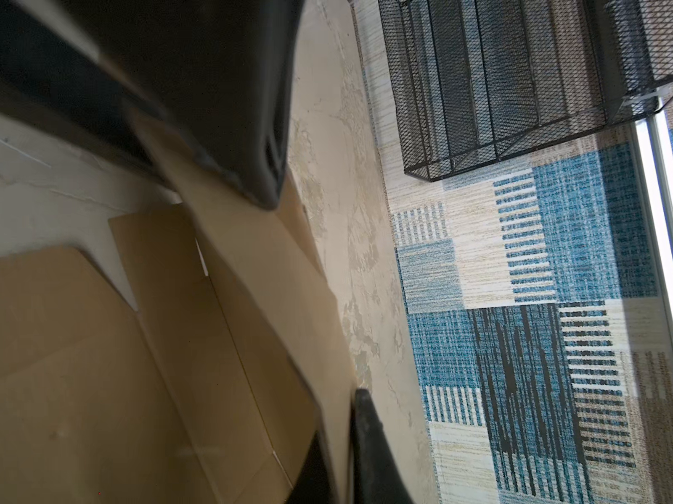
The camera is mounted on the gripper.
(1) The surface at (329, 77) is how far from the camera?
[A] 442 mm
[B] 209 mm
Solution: [A]
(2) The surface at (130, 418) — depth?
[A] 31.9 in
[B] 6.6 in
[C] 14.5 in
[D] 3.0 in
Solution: [B]
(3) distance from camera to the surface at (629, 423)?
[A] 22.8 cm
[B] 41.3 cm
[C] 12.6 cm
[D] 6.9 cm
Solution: [B]
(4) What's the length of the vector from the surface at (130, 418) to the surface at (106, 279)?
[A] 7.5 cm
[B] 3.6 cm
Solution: [A]
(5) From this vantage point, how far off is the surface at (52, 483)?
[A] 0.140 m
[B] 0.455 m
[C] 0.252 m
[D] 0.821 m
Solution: [A]
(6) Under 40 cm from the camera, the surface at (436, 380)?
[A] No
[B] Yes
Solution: [A]
